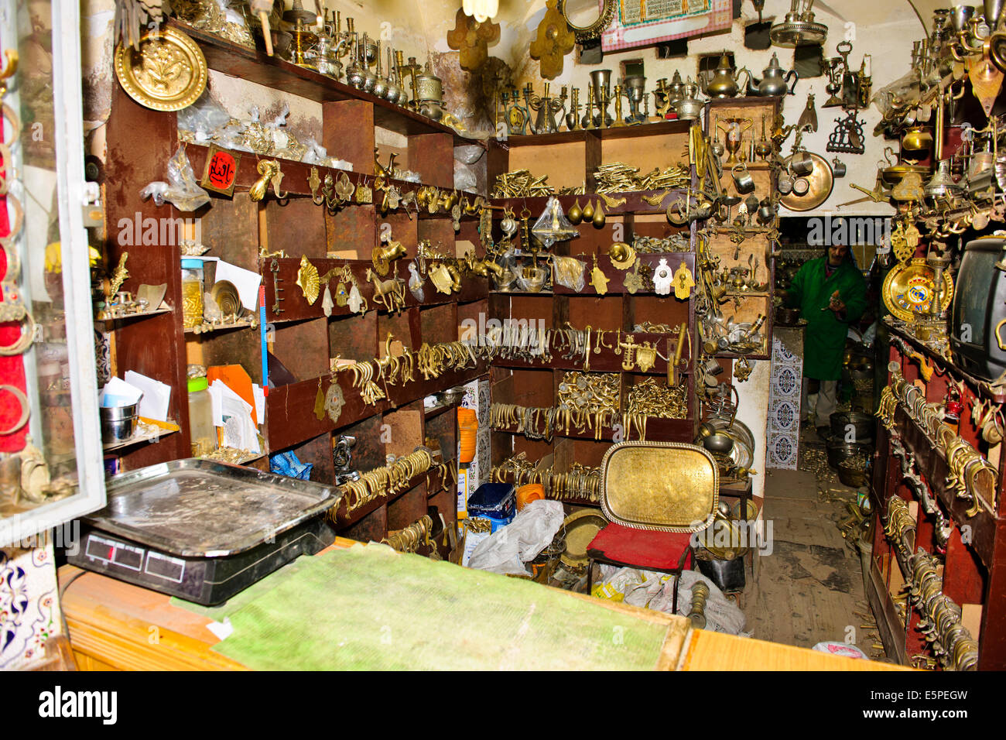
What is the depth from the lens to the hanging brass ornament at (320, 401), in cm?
354.5
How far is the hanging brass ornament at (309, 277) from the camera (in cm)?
340.2
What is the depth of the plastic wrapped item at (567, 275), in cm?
532.4
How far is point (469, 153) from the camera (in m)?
5.418
